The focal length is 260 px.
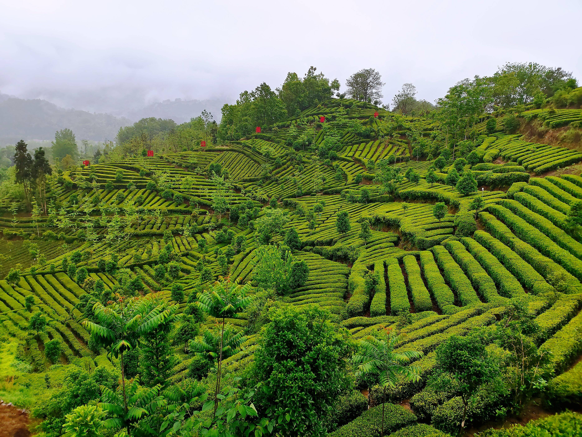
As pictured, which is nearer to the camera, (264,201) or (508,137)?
(508,137)

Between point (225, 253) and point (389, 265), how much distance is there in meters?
29.8

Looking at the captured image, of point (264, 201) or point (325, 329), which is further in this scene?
point (264, 201)

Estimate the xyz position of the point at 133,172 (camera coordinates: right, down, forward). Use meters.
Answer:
(-48.61, -14.24, 79.00)

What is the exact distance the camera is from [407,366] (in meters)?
13.2

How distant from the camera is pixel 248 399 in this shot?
30.6 ft

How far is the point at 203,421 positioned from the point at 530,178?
140 feet

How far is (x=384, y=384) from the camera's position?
397 inches

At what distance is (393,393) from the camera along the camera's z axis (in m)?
13.5

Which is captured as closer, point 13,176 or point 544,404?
point 544,404

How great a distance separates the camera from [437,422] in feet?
37.3

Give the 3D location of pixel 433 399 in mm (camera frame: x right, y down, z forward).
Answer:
(6840, 8655, 12219)

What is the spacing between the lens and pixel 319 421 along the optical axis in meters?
9.79

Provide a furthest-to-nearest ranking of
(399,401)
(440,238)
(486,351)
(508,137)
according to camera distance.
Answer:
1. (508,137)
2. (440,238)
3. (399,401)
4. (486,351)

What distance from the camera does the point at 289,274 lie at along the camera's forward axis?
3073 centimetres

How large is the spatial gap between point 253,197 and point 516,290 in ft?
202

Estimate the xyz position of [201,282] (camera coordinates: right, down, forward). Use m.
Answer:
(-12.76, 9.09, 36.31)

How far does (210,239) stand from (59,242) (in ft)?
111

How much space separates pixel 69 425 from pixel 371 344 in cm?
1063

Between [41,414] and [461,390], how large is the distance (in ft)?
65.4

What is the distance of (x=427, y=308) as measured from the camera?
2166 cm

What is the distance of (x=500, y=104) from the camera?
250ft

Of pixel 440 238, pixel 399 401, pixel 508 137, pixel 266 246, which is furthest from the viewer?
pixel 508 137
